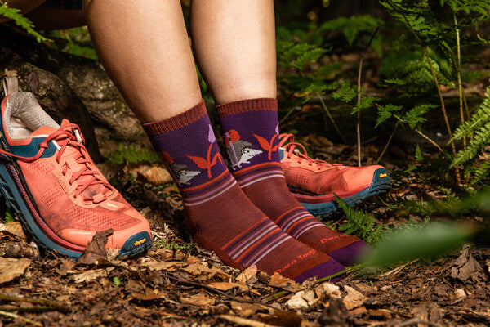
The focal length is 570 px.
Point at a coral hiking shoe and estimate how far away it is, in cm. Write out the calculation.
Position in the image: (327, 179)
Edges: (281, 166), (387, 191)
Span in pixels = sqrt((387 - 281)^2 + (191 - 166)^2) = 109 px
Physical span: about 17.0 cm
Distance from the camera = focal length * physical span / span in pixels = 570 * 17.0 / 109 = 88.9 cm
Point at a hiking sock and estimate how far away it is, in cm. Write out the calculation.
Position in the image: (226, 203)
Edges: (154, 123), (296, 280)
Span in pixels = sqrt((296 - 154)^2 + (280 - 123)^2) = 212 px
Physical span: about 27.7 cm
Distance from the camera = focal length * physical span / span in pixels = 570 * 27.7 / 212 = 74.5 cm
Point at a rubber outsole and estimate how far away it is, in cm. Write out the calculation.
Position in the image: (350, 200)
Edges: (306, 209), (390, 181)
Span in pixels = sqrt((390 - 306)^2 + (209 - 181)^2) = 89 px
Physical span: about 13.5 cm
Distance from the camera = focal length * physical span / span in pixels = 570 * 13.5 / 89 = 86.5 cm
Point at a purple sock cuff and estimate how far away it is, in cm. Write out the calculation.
Position in the image: (175, 120)
Edges: (146, 132), (205, 109)
Span in pixels = sqrt((205 - 146)^2 + (132 - 109)^2) = 63 px
Physical span: about 8.0 cm
Distance from the camera = focal length * physical span / span in pixels = 570 * 8.0 / 63 = 72.4 cm
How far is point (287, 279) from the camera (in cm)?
70.1
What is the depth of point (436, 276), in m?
0.696
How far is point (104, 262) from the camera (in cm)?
66.2
